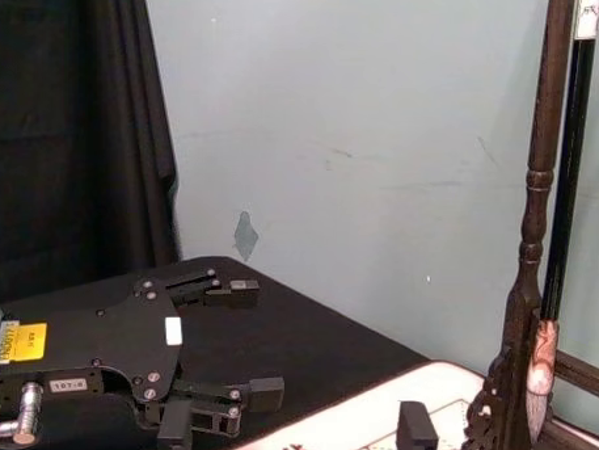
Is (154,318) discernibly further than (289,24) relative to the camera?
No

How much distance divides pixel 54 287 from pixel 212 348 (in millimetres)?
401

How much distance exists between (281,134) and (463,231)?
10.27 inches

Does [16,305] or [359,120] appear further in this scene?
[16,305]

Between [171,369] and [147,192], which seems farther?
[147,192]

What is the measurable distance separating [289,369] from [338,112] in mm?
266

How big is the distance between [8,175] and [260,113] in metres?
0.369

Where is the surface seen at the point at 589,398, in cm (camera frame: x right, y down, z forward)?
(19.7, 11.8, 35.0)

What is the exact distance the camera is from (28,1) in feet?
2.292

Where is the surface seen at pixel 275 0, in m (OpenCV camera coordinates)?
(-0.027, -0.249, 0.585)

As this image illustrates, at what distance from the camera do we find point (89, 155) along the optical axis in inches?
30.88

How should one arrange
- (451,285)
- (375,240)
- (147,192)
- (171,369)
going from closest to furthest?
1. (171,369)
2. (451,285)
3. (375,240)
4. (147,192)

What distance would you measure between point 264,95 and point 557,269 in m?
0.444

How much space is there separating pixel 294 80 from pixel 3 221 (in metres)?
0.456

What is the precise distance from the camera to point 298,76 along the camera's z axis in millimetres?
582

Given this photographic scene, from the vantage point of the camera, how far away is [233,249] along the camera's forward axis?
0.759 meters

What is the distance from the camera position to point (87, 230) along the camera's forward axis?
0.797 m

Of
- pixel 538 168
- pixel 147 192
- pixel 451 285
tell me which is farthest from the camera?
pixel 147 192

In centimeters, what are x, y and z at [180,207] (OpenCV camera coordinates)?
(-20.2, -2.8, 86.7)

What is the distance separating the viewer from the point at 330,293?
610 millimetres

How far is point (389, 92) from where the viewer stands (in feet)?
1.612

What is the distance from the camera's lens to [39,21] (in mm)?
711

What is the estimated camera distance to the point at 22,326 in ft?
0.877
